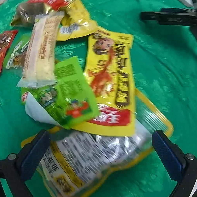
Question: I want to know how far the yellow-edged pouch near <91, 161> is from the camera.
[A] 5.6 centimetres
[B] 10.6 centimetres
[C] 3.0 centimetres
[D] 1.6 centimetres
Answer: [B]

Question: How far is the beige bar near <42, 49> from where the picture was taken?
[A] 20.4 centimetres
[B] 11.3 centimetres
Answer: [B]

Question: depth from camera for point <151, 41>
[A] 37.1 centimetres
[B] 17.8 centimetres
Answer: [B]

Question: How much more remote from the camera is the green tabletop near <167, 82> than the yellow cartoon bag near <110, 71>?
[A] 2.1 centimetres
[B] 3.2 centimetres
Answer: [A]

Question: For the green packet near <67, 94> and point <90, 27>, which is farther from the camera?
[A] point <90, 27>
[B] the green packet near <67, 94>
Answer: [A]

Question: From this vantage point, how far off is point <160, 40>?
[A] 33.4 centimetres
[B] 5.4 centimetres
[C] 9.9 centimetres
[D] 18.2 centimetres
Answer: [D]

